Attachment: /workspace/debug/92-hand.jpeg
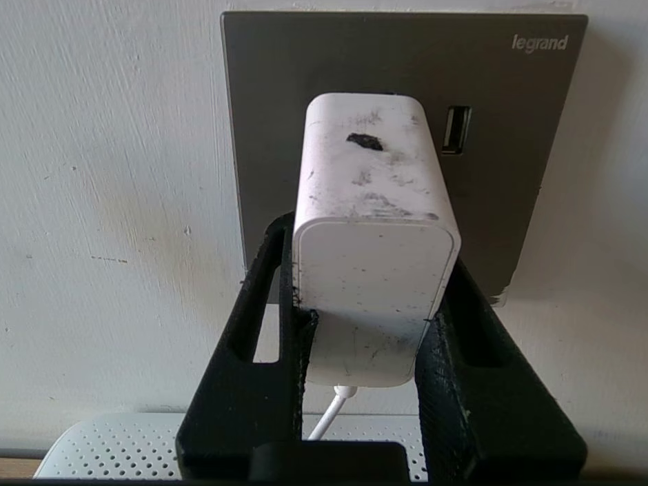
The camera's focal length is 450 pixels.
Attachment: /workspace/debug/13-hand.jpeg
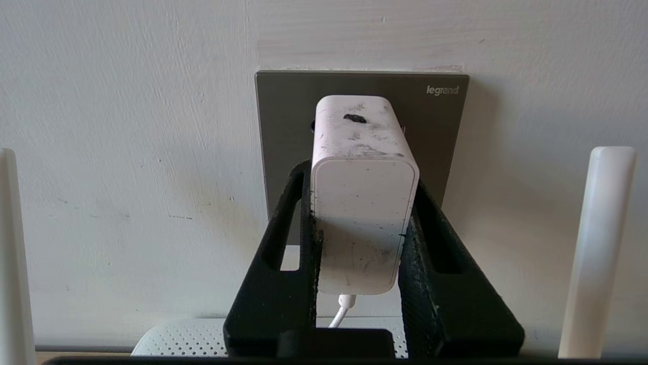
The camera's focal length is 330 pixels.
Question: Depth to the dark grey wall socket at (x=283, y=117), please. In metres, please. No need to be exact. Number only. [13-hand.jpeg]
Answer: 0.15

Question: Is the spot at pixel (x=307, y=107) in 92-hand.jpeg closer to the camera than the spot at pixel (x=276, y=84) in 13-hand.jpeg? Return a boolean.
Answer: true

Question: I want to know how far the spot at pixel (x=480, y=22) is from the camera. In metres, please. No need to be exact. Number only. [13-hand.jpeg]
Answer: 0.14

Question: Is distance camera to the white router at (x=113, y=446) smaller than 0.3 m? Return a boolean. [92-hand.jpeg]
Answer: true

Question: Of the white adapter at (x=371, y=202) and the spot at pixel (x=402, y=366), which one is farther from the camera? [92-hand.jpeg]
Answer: spot at pixel (x=402, y=366)

